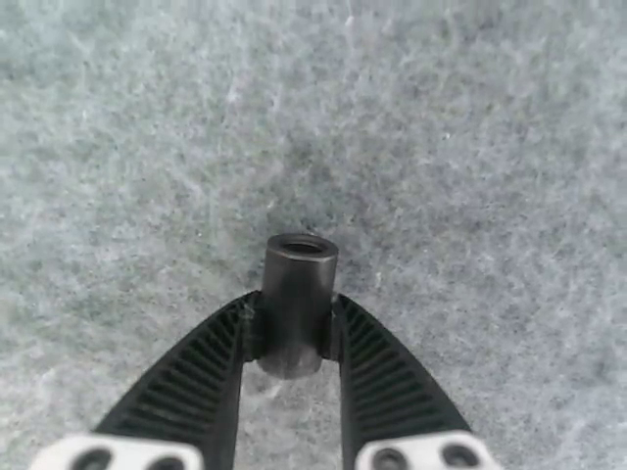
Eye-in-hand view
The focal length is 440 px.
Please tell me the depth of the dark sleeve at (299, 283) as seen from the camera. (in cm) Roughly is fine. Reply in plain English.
About 11cm.
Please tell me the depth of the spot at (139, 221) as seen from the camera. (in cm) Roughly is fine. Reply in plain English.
About 13cm.
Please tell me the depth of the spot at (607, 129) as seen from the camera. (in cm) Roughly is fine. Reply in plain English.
About 12cm.
